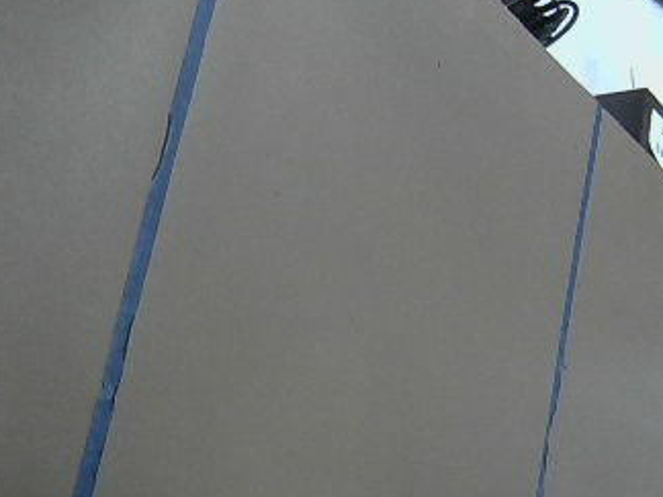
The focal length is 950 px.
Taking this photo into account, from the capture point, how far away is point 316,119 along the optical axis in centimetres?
52.6

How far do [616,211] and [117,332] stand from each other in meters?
0.519

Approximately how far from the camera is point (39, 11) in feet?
1.305

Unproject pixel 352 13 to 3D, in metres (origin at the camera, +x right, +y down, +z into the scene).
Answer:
(0.012, -0.135, 0.552)

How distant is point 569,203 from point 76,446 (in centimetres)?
46.9

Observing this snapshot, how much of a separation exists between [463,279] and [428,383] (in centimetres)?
7.7

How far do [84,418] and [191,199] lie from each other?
115mm

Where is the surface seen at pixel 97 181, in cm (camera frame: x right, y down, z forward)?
(-10.2, -2.9, 41.5)

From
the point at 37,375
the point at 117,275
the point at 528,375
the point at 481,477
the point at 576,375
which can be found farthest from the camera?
the point at 576,375

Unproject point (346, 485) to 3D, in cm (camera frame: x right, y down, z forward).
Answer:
(0.9, 13.4, 53.2)

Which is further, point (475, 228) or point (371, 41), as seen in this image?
point (475, 228)

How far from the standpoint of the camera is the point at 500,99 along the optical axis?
2.204ft

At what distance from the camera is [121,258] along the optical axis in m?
0.423

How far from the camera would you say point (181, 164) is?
45.1cm

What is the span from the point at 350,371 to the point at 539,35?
0.408 meters

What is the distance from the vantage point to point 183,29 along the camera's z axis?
45.6 centimetres

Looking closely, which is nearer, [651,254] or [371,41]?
[371,41]

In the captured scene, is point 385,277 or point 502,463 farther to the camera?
point 502,463

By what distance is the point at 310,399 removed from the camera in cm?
51.2

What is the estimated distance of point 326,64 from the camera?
534 millimetres

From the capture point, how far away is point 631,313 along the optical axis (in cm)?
82.3

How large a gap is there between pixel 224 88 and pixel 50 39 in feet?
0.321

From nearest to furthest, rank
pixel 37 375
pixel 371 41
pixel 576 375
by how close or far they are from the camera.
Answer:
pixel 37 375 < pixel 371 41 < pixel 576 375
